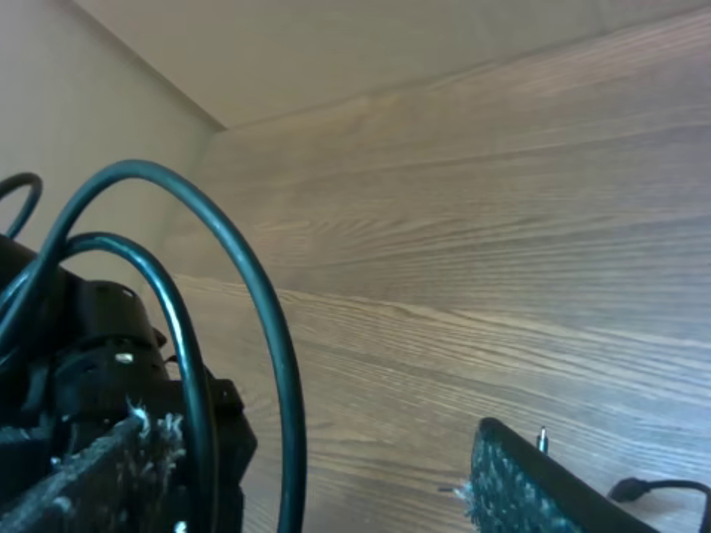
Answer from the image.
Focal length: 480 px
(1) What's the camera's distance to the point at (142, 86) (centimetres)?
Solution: The point at (142, 86) sits about 105.3 cm away.
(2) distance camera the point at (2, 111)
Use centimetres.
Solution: It's about 86.1 cm away.
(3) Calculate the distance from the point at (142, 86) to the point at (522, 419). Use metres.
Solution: It comes to 1.029 m.
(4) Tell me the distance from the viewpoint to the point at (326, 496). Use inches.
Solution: Estimated at 21.9 in.
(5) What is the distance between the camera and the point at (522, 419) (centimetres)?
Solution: Looks like 46.9 cm.
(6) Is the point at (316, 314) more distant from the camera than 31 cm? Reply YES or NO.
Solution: YES
